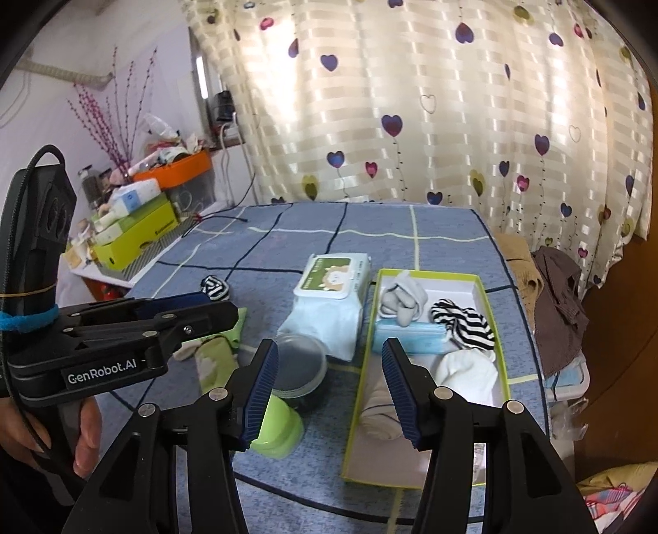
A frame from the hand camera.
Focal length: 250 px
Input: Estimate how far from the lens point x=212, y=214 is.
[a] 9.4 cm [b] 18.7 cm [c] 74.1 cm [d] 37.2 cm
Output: [c]
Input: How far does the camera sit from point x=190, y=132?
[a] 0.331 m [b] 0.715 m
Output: [b]
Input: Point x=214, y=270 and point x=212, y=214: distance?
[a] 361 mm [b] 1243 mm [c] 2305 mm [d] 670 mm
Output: [a]
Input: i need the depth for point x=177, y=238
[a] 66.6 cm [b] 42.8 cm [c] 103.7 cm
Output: [a]
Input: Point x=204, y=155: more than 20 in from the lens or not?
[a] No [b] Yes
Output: [b]
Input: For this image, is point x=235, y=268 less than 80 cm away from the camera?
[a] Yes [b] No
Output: [a]
